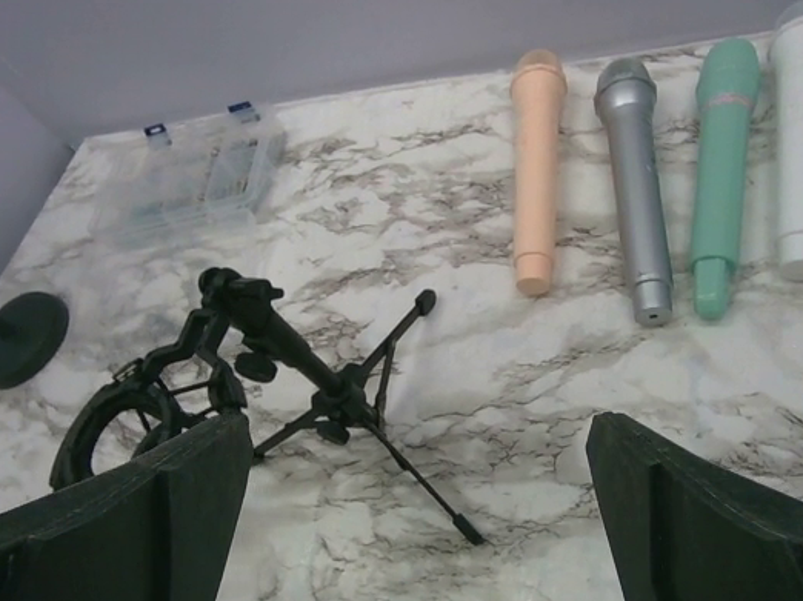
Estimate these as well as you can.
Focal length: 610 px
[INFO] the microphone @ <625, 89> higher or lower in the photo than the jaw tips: Higher
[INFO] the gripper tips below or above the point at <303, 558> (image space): Above
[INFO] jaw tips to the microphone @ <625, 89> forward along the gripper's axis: 37.9 centimeters
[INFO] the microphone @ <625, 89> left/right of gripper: Right
